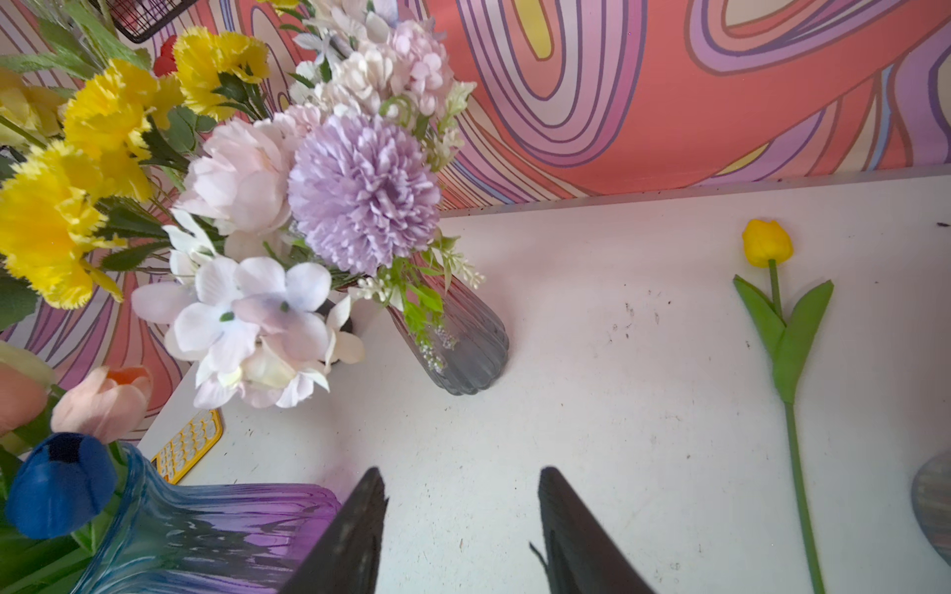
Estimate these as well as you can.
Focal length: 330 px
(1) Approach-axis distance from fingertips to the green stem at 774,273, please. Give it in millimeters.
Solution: 234
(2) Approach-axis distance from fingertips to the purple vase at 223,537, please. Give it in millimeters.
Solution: 97
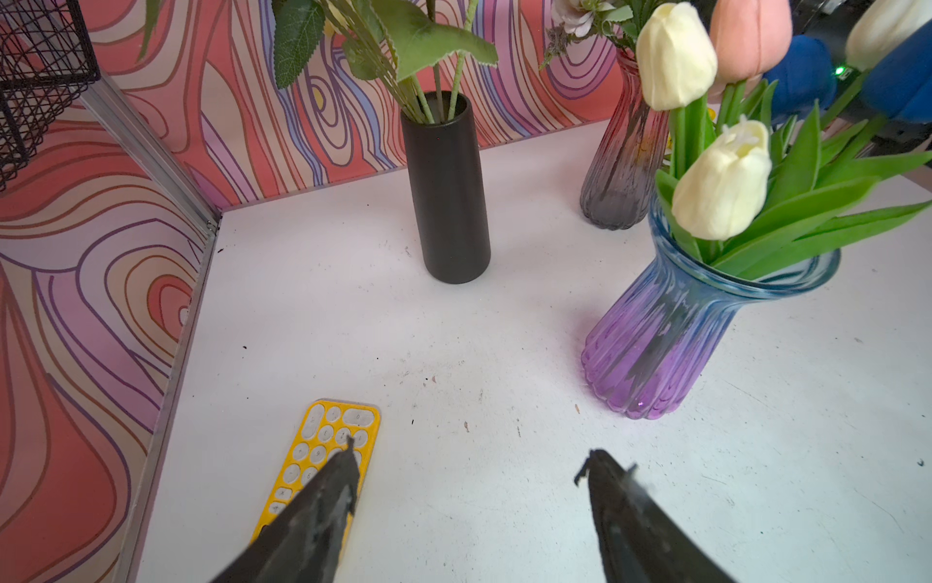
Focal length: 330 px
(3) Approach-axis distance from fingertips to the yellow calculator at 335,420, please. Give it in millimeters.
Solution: 196
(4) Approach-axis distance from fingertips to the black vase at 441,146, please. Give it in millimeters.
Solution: 273
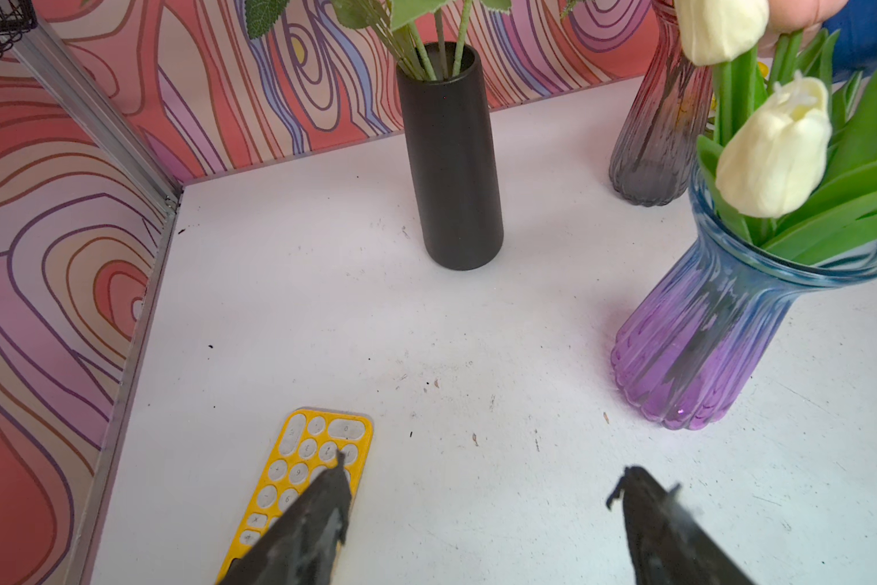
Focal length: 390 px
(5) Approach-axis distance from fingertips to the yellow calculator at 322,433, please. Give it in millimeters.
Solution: 194
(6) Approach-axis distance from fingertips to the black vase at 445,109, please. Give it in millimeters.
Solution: 275
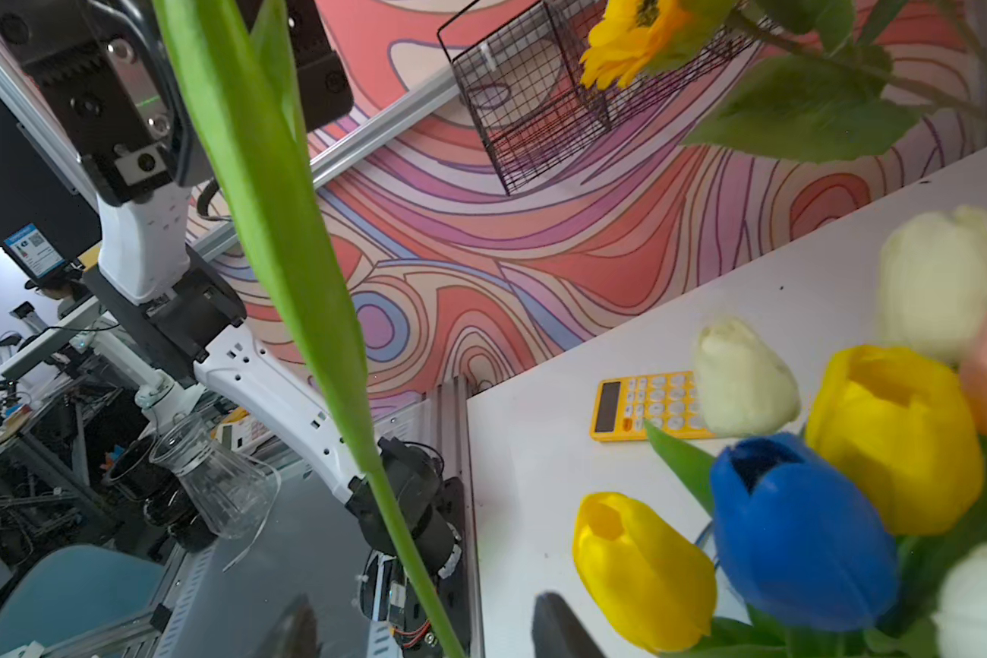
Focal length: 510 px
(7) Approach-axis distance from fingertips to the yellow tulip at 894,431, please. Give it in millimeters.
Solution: 29
